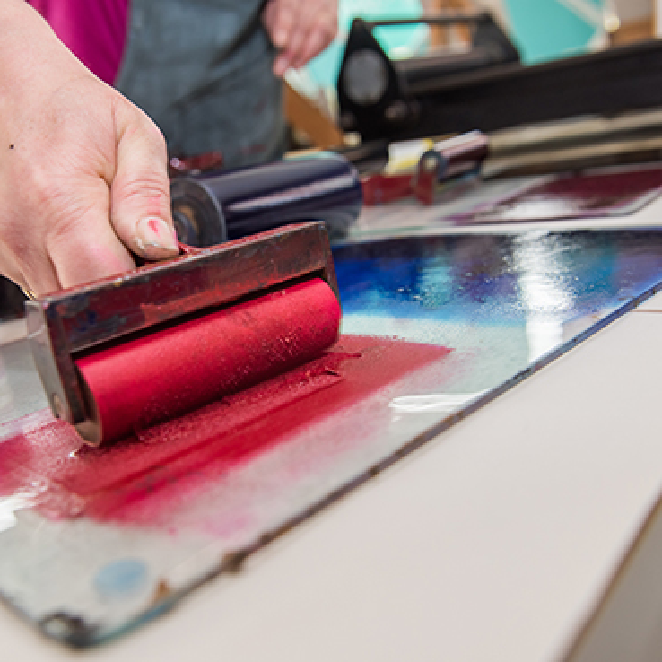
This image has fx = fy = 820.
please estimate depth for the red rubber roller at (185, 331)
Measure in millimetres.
About 288 mm from the camera.

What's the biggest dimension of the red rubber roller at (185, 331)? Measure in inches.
I'd put the red rubber roller at (185, 331) at 4.2 in.

